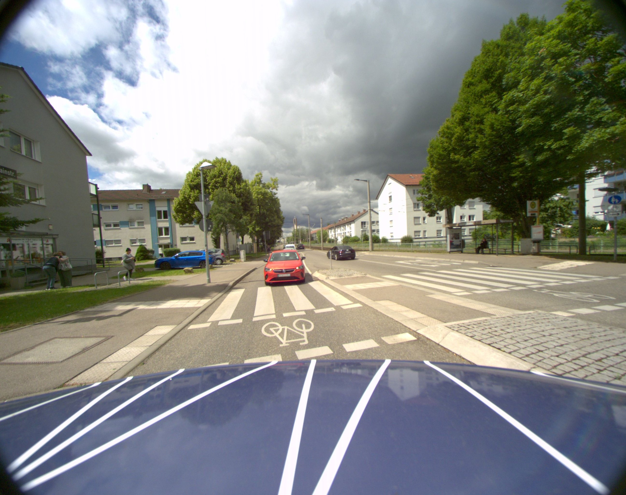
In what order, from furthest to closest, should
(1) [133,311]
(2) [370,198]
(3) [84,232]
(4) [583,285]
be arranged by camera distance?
1. (2) [370,198]
2. (3) [84,232]
3. (4) [583,285]
4. (1) [133,311]

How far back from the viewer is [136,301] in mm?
7068

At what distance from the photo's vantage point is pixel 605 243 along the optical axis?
18.7 m

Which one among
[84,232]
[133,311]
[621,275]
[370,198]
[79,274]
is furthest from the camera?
[370,198]

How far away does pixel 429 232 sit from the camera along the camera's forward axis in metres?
43.2

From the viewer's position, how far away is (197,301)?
719 cm

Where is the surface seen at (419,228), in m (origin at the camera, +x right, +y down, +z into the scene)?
(20.62, -4.18, 43.05)

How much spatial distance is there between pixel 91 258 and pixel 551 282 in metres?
28.6

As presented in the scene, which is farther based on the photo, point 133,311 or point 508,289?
point 508,289

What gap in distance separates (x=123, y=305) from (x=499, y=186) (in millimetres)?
20354

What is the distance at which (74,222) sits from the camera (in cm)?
1658

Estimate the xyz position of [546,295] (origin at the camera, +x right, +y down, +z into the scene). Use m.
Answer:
(6.46, 1.26, 6.11)

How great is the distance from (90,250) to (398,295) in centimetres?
2398

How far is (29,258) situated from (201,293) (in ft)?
41.5

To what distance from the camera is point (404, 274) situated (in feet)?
35.1

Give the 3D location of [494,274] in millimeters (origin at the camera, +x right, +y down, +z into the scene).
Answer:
(7878, 1078, 9579)

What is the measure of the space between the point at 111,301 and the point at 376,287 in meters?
8.75

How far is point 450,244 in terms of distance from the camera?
18133 millimetres

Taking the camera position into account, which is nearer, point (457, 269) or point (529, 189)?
point (457, 269)

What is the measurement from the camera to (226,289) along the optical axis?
9.05 m

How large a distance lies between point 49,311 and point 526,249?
900 inches

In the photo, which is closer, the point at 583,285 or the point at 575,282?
the point at 583,285

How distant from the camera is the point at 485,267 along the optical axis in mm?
11903
